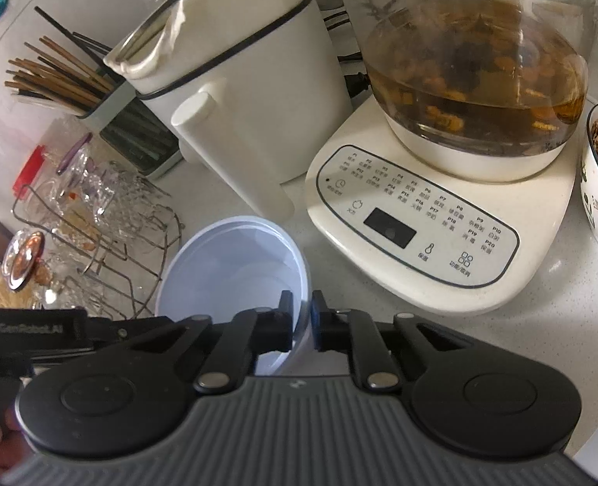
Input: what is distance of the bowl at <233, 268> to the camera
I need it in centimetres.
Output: approximately 18.8 centimetres
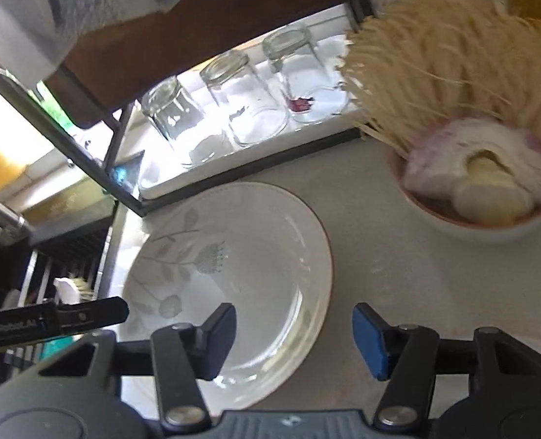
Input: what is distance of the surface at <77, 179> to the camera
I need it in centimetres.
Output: approximately 53.3 centimetres
